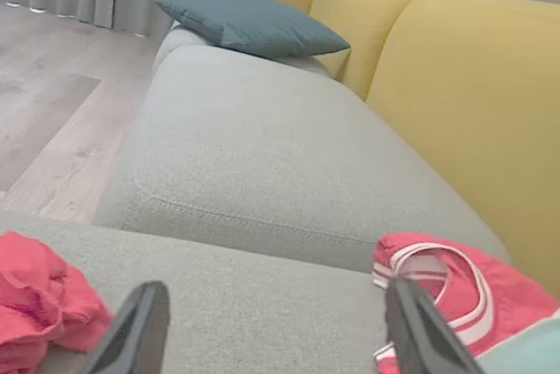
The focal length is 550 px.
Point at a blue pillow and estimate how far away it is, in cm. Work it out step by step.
Position in the image: (255, 25)
Edge pixels: (156, 1), (348, 47)
Span in the image = √((348 − 156)² + (47 − 1)²) = 197 px
Actual span ≈ 64.7 cm
Depth = focal length × actual span / span in the image = 550 × 64.7 / 197 = 180.6 cm
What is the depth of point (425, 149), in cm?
119.0
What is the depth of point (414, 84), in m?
1.336
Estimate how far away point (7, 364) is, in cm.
24.6
